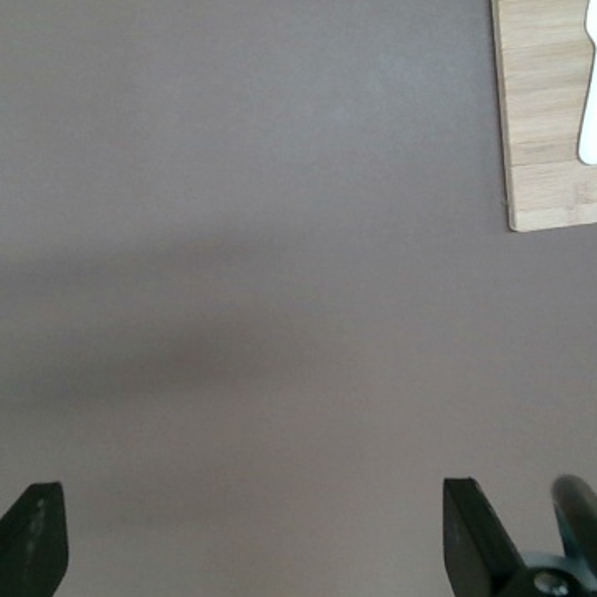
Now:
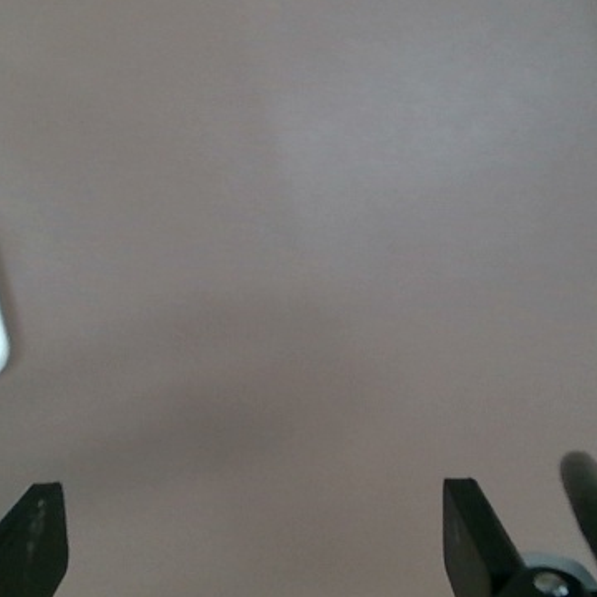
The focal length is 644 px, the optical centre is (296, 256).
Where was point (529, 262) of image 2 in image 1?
[372, 251]
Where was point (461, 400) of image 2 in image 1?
[286, 374]
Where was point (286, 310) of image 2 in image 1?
[124, 263]
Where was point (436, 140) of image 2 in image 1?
[297, 115]
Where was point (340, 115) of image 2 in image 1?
[204, 74]
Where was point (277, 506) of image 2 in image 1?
[95, 450]
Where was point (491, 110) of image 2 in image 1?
[356, 93]
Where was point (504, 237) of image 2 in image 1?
[351, 223]
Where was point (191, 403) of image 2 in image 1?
[20, 340]
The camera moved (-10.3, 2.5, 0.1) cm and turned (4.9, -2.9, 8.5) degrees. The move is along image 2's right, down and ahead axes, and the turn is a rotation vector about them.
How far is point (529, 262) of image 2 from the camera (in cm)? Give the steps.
Same point in image 1: (372, 251)
Lens distortion: small
With the camera's turn undone = (372, 251) rotated by (-4.9, 2.9, -8.5) degrees = (408, 292)
Parallax in x = 408 - 529 = -121 px
Pixels from centre = 408 - 296 = 112 px
Depth = (focal length * move right - pixels from centre * move ahead) / parallax = (644 * (-10.3) - 112 * 0.1) / (-121) = (-6633.2 - 11.2) / (-121) = -6644.4 / (-121) = 54.9 cm
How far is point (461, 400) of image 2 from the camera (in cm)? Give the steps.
Same point in image 1: (286, 374)
Lens distortion: small
With the camera's turn undone = (286, 374) rotated by (-4.9, 2.9, -8.5) degrees = (341, 430)
Parallax in x = 341 - 461 = -120 px
Pixels from centre = 341 - 296 = 45 px
Depth = (focal length * move right - pixels from centre * move ahead) / parallax = (644 * (-10.3) - 45 * 0.1) / (-120) = (-6633.2 - 4.5) / (-120) = -6637.7 / (-120) = 55.3 cm
